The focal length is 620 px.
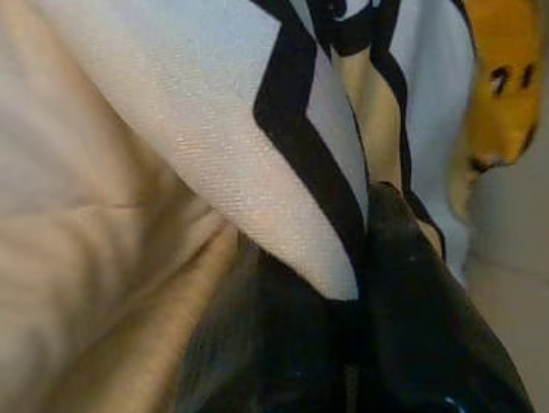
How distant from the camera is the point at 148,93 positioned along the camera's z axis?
0.071m

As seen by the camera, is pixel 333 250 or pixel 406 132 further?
pixel 406 132

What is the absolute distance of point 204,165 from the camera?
6.9 centimetres

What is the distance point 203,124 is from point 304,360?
27mm

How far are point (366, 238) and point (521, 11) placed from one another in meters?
0.267

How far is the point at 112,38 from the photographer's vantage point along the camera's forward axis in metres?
0.074

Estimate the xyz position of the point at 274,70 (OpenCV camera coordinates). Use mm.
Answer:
(0, -16, 69)

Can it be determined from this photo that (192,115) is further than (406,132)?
No

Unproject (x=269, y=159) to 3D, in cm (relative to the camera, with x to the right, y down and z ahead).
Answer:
(0.0, -0.5, 6.7)

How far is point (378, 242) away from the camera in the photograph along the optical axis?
0.072m

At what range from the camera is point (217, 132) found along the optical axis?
2.67 inches

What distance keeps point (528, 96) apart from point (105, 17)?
0.993 ft

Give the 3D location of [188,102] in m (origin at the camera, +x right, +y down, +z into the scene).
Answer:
(-0.010, -0.012, 0.069)

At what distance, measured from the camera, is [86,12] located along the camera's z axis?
2.98 inches

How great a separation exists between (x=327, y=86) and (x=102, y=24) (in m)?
0.029

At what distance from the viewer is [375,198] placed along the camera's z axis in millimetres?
80

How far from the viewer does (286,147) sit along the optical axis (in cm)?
6.7

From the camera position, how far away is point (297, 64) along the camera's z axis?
71mm
